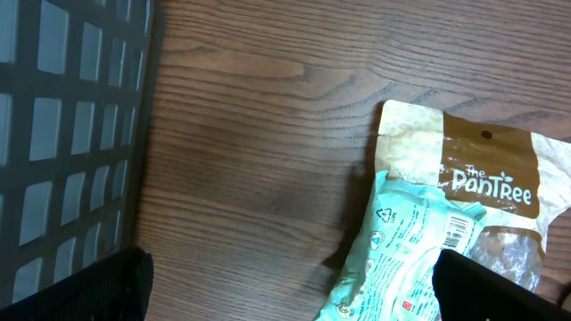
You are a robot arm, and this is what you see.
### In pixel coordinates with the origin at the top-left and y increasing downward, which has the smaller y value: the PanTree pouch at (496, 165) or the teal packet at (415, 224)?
the PanTree pouch

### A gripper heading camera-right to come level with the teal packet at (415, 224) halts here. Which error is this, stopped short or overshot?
stopped short

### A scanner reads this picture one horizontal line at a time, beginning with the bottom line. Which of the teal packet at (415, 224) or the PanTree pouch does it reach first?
the teal packet

